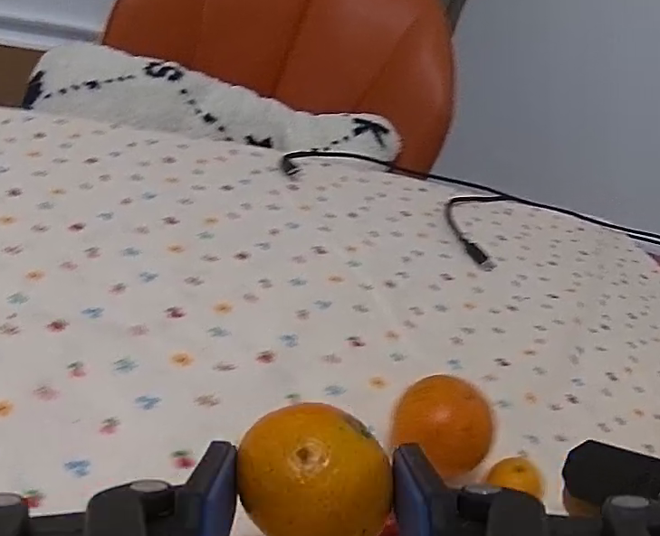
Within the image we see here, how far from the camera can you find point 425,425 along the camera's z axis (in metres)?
0.244

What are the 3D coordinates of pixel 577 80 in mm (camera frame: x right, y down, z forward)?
(552, -423, 1400)

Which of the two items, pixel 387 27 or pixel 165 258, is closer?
pixel 165 258

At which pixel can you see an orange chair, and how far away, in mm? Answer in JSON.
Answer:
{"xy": [290, 30], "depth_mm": 912}

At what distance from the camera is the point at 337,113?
3.030 feet

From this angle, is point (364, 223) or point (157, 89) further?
point (157, 89)

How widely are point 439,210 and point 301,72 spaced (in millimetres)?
470

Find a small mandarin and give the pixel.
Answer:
(516, 475)

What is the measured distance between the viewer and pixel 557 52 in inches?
57.46

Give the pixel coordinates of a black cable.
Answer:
[474, 253]

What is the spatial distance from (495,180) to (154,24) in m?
1.015

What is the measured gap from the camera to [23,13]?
143.4 centimetres

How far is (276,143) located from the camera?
839mm

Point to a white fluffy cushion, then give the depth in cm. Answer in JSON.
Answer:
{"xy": [199, 107], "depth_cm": 80.2}

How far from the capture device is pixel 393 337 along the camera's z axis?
1.124 feet

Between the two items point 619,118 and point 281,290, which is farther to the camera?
point 619,118

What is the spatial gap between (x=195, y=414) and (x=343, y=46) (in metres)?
0.759

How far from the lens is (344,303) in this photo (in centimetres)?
35.5

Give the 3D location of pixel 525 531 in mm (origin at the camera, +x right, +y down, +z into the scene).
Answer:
(28, 37, 88)

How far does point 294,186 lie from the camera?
0.473m

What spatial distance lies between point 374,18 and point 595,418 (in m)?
0.705
